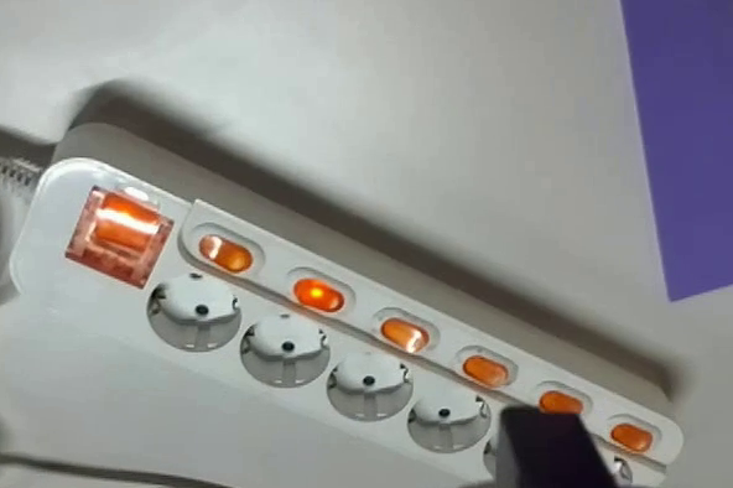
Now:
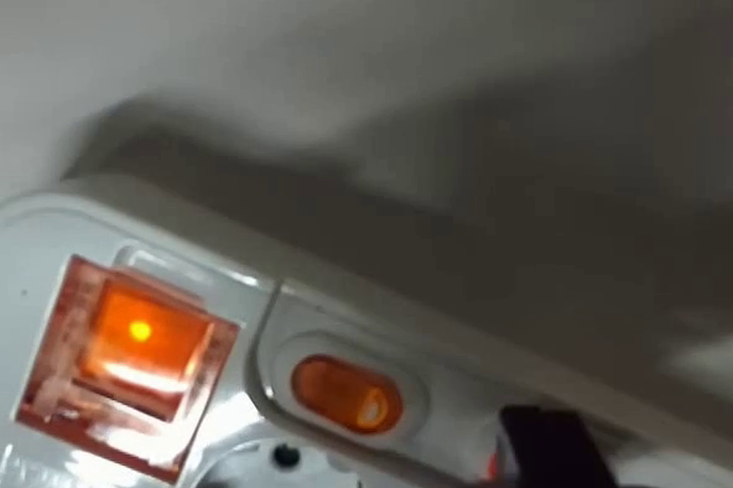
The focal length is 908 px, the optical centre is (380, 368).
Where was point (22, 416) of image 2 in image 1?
[67, 254]
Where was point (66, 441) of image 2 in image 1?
[88, 266]
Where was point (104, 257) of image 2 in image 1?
[109, 187]
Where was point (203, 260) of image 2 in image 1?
[158, 191]
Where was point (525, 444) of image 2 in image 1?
on the gripper
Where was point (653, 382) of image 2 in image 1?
[388, 239]
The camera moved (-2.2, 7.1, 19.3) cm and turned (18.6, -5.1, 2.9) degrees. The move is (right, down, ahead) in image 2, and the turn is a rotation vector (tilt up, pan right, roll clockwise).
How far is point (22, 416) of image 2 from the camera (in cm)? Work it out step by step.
Same point in image 1: (67, 254)
Lens distortion: small
With the camera's turn undone = (67, 254) rotated by (-18.6, 5.1, -2.9) degrees = (154, 565)
Shift in y = 565 - 416 = 149 px
Pixels from centre = 565 - 368 = 197 px
Depth = (focal length · move down - pixels from centre · move ahead) / shift = (908 · 7.1 - 197 · 19.3) / 149 = (6446.8 - 3802.1) / 149 = 2644.7 / 149 = 17.7 cm
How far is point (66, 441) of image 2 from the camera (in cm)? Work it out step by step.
Same point in image 1: (88, 266)
Lens distortion: small
With the camera's turn undone = (88, 266) rotated by (-18.6, 5.1, -2.9) degrees = (174, 576)
Shift in y = 576 - 441 = 135 px
Pixels from centre = 576 - 368 = 208 px
Depth = (focal length · move down - pixels from centre · move ahead) / shift = (908 · 7.1 - 208 · 19.3) / 135 = (6446.8 - 4014.4) / 135 = 2432.4 / 135 = 18.0 cm
